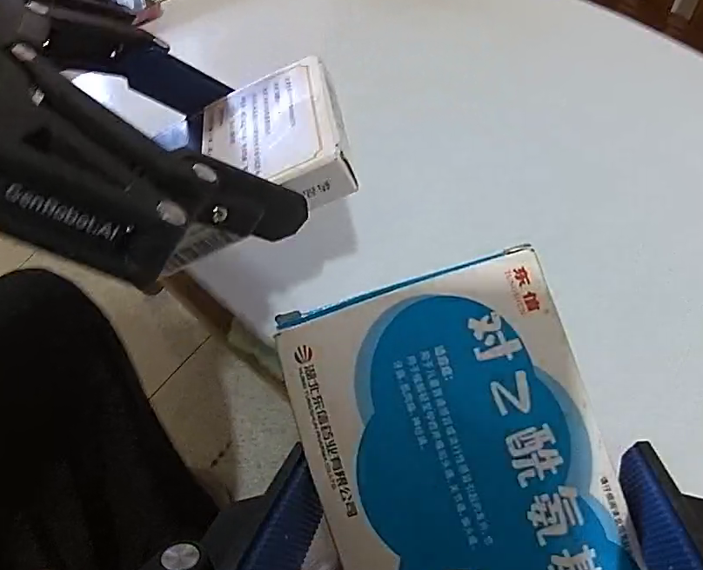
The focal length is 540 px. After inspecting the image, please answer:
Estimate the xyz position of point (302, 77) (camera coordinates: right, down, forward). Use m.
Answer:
(-0.021, -0.075, 0.185)

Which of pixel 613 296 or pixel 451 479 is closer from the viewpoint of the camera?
pixel 451 479

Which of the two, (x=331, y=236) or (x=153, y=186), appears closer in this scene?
(x=153, y=186)

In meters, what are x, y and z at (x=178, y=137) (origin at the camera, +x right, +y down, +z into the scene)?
(-0.070, -0.057, 0.198)

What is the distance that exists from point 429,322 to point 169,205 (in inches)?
2.55

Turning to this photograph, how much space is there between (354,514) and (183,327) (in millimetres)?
821

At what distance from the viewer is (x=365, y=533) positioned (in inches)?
3.83

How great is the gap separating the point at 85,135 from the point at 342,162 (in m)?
0.081

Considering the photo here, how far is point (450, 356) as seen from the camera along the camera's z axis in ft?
0.348

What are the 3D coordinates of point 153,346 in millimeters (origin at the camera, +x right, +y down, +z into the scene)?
(-336, 95, 852)

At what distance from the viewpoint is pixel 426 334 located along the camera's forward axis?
0.357ft

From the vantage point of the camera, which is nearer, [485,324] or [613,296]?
[485,324]

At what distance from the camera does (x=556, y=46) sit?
0.396 metres

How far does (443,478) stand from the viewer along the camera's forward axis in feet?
0.321

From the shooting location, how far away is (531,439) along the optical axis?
0.097 m

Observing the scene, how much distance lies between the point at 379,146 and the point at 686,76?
11.61 inches

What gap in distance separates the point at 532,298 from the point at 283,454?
681mm

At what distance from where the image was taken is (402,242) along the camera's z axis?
0.266 meters

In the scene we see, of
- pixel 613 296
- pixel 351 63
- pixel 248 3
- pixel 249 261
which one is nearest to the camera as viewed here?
pixel 613 296

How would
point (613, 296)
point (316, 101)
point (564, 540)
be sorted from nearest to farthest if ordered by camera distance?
point (564, 540)
point (316, 101)
point (613, 296)

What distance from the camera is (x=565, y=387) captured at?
99 millimetres

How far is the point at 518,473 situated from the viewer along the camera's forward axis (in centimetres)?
9.5

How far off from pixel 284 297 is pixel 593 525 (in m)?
0.184
